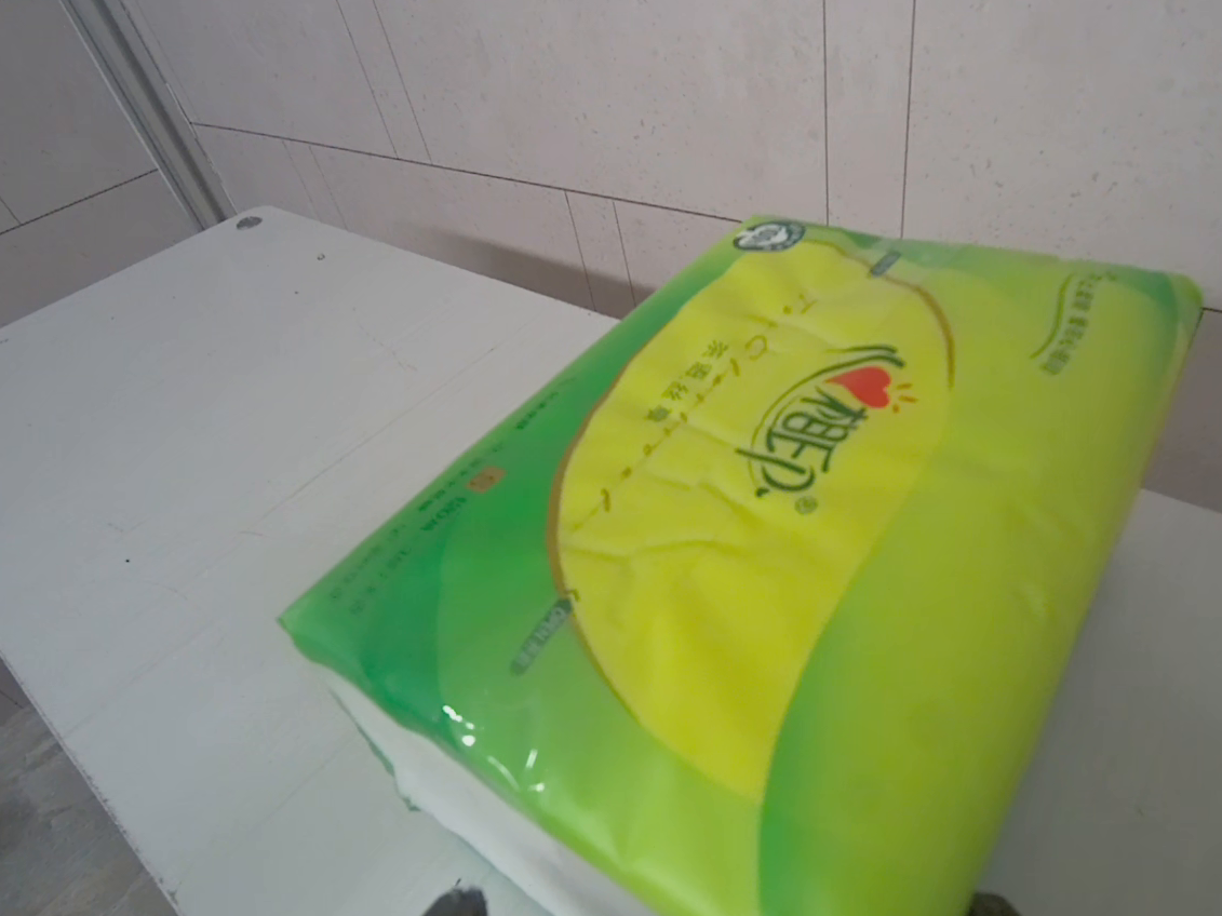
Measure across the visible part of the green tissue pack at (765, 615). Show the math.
Actual size ≈ 9.9 cm
Edges: (425, 489), (1044, 719)
Size in pixels = √((1044 − 425)² + (719 − 489)²) = 660 px
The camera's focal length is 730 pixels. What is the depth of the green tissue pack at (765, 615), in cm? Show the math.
Depth = focal length × actual size / size in pixels = 730 × 9.9 / 660 = 10.9 cm
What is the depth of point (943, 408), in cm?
11.7
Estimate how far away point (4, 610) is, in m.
0.213
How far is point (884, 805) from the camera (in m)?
0.077
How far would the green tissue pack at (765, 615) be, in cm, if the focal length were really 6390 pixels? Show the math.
Depth = focal length × actual size / size in pixels = 6390 × 9.9 / 660 = 95.8 cm
